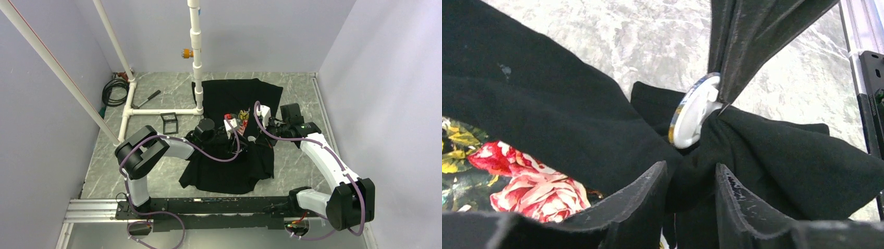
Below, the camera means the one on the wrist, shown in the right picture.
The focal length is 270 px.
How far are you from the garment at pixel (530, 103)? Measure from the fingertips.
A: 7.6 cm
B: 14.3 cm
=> B
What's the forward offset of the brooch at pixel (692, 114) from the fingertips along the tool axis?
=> 1.0 cm.
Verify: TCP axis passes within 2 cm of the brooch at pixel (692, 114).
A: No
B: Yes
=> A
